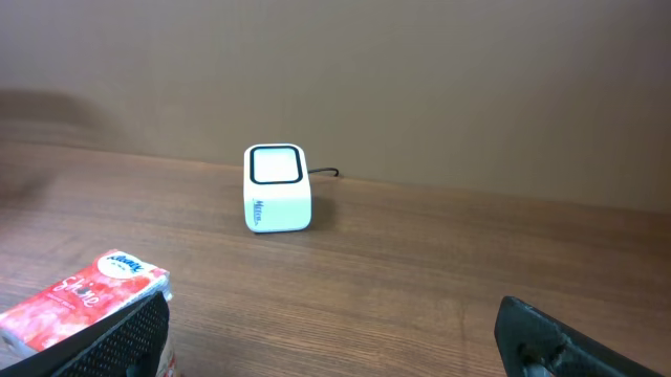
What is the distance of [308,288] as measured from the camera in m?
0.369

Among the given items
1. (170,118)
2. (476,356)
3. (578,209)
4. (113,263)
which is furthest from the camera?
(170,118)

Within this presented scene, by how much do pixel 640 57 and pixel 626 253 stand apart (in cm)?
27.4

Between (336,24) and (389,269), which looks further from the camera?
(336,24)

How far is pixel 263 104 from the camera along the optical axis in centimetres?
61.5

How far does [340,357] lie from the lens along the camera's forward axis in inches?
11.55

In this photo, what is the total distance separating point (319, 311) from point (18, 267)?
1.145 feet

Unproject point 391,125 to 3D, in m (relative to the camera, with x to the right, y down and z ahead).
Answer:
(0.102, -0.107, 0.584)

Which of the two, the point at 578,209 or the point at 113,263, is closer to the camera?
the point at 113,263

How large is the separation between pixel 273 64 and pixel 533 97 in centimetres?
42.1

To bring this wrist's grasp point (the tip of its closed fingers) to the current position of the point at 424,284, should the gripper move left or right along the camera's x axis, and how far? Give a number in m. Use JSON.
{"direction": "right", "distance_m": 0.104}

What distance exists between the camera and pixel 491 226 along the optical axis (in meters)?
0.498

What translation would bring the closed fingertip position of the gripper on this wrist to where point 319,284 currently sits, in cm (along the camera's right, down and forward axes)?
(-1.4, 7.3, 28.2)

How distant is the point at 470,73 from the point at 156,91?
1.847ft

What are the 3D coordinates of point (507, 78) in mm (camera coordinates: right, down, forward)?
(268, -167, 515)

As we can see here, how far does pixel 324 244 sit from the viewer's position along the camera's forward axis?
446 millimetres

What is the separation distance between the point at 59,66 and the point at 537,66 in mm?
862

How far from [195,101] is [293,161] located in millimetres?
280

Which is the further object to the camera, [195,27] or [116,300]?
[195,27]

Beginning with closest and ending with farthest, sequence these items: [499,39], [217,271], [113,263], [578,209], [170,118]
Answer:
[113,263] → [217,271] → [499,39] → [578,209] → [170,118]

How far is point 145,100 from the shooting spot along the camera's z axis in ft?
2.164

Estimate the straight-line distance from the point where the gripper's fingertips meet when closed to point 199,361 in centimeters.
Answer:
24.7

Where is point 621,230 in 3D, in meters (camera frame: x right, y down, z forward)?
(0.427, 0.064, 0.497)

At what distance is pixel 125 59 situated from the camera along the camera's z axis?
63.1 centimetres

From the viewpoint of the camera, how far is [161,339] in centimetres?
9.2

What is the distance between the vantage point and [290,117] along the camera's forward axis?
2.018ft

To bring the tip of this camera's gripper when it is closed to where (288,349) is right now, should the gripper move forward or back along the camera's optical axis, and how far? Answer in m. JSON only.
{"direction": "forward", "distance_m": 0.205}
